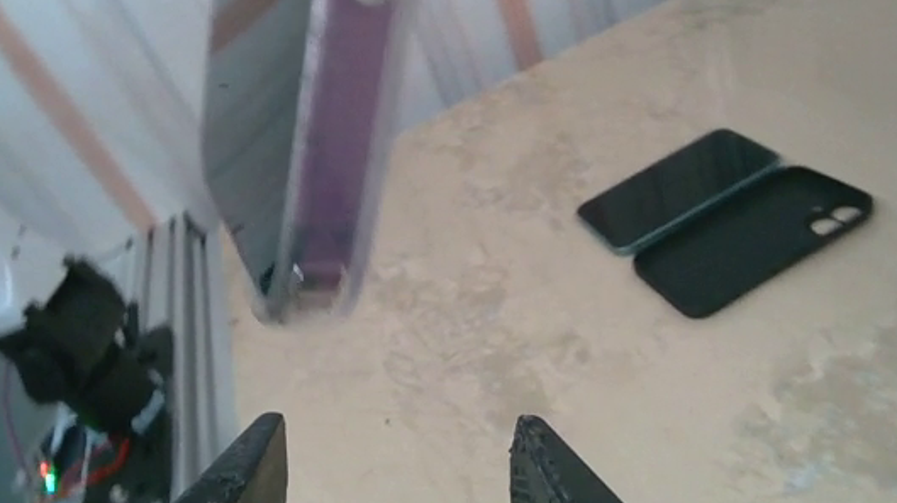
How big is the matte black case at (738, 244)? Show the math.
Real size ~ 15.1 cm
Endpoints: (660, 292), (842, 183)
Apparent size = sqrt((842 - 660)**2 + (292 - 183)**2) = 212 px
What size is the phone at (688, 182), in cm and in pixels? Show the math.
Real size ~ 14.6 cm
Endpoints: (597, 235), (756, 144)
Apparent size = sqrt((756 - 597)**2 + (235 - 144)**2) = 183 px
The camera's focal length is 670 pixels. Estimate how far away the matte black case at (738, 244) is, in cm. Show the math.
Distance from the camera = focal length * real size / apparent size = 670 * 15.1 / 212 = 47.7 cm
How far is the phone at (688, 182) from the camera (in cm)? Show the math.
Distance from the camera = focal length * real size / apparent size = 670 * 14.6 / 183 = 53.5 cm
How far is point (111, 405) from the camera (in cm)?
52.8
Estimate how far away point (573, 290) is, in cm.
49.0
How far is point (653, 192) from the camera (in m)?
0.525
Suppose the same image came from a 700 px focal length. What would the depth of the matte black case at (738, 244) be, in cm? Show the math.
Distance from the camera = focal length * real size / apparent size = 700 * 15.1 / 212 = 49.9 cm
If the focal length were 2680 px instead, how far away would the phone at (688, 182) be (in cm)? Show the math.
Distance from the camera = focal length * real size / apparent size = 2680 * 14.6 / 183 = 213.8 cm
